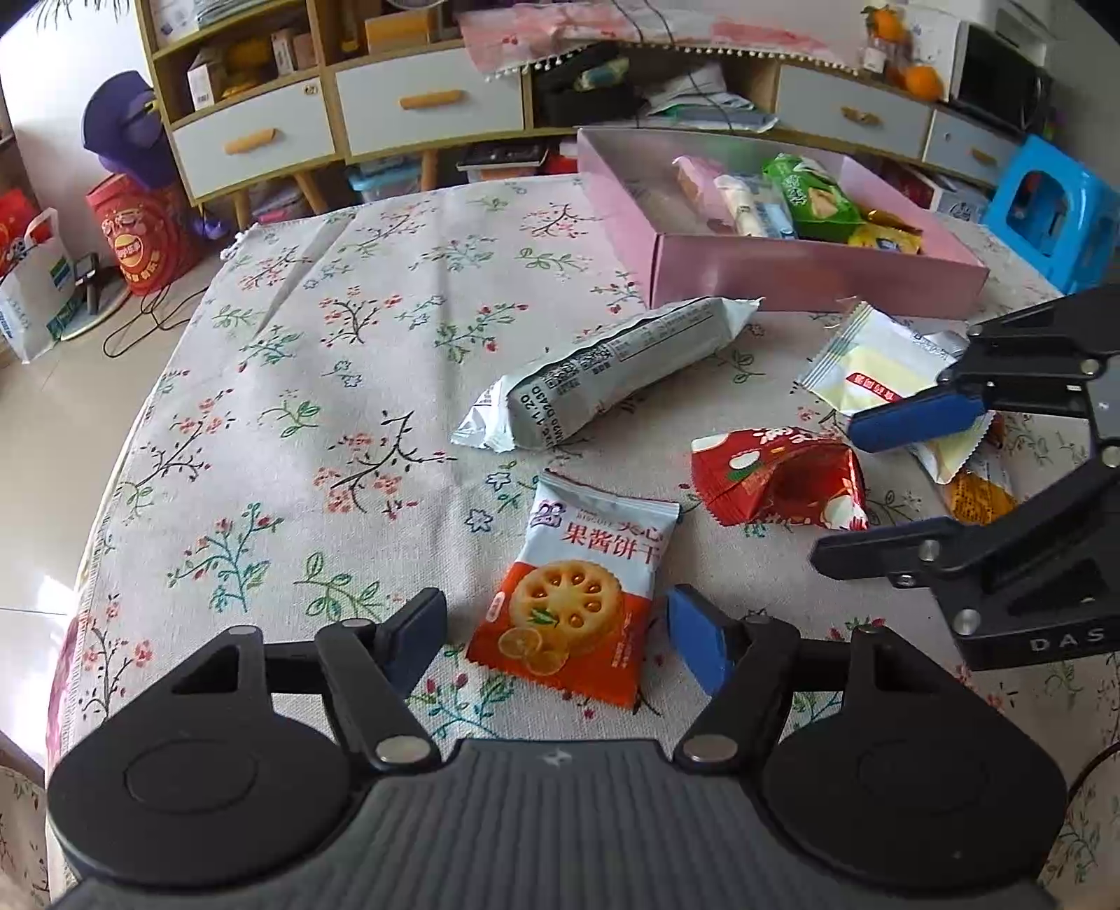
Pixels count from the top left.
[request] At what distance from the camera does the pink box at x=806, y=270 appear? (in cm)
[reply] 23.5
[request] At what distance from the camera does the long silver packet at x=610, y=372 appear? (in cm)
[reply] 19.0
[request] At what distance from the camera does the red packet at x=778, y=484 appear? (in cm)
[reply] 16.4
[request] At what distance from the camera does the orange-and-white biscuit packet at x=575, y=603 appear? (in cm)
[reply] 15.0
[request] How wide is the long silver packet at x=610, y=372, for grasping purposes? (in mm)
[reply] 26
